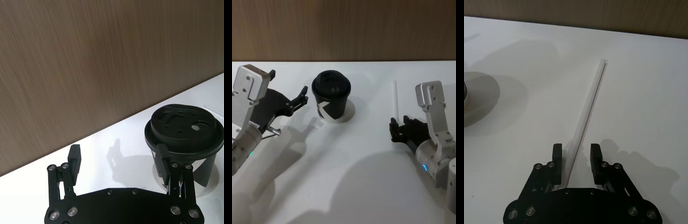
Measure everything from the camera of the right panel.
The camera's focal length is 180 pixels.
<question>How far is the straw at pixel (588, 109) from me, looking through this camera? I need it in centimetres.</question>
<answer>Somewhere near 21.9 centimetres.</answer>
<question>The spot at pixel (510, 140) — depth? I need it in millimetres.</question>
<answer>Roughly 187 millimetres.</answer>
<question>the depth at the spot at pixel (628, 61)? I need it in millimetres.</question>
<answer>279 millimetres or so.</answer>
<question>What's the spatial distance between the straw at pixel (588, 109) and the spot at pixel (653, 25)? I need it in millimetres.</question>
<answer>It's about 202 millimetres.</answer>
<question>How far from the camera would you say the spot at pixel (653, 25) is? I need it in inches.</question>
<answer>The spot at pixel (653, 25) sits about 12.1 inches away.</answer>
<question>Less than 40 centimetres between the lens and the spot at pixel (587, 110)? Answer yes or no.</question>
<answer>Yes.</answer>
